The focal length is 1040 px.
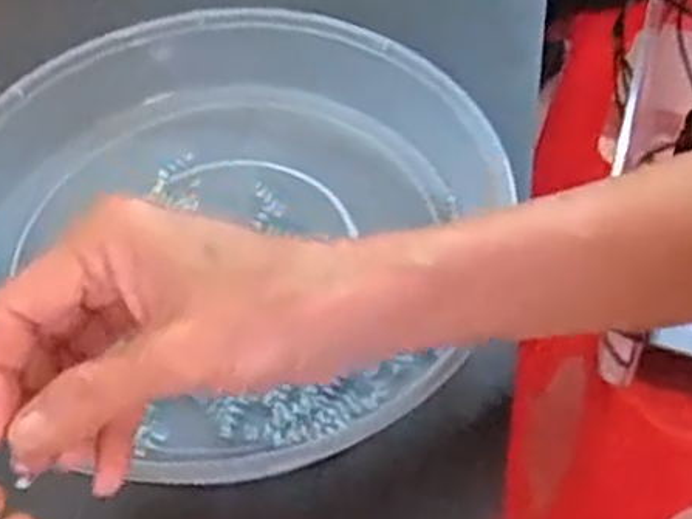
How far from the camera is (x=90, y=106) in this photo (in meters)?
0.48

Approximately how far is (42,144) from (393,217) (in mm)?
162

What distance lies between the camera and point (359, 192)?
49.0 cm

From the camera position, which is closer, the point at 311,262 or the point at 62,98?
the point at 311,262

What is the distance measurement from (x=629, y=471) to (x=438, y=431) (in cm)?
39.6

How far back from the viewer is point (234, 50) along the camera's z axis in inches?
19.40

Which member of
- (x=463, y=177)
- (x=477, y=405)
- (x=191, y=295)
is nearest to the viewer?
(x=191, y=295)

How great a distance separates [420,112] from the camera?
18.59 inches

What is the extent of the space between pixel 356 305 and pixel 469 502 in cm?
13.7

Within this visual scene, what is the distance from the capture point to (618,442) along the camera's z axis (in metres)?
0.75

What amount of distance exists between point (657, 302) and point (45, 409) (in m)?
0.21

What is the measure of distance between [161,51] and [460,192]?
0.16m

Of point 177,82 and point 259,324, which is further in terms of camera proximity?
point 177,82

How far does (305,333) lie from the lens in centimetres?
30.6

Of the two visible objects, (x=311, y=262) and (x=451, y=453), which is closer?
(x=311, y=262)

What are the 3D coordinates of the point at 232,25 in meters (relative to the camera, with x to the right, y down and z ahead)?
(-0.053, -0.110, 0.491)

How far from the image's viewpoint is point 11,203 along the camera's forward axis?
0.47 m

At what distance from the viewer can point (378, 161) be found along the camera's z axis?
1.595 ft

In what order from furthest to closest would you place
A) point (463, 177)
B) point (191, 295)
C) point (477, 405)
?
point (463, 177) > point (477, 405) > point (191, 295)

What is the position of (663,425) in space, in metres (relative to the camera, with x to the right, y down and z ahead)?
(0.224, 0.117, 0.731)

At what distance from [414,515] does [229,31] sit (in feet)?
0.78

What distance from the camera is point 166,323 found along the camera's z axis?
307 millimetres

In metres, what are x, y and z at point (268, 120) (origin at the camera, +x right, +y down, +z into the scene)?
(-0.037, -0.067, 0.500)
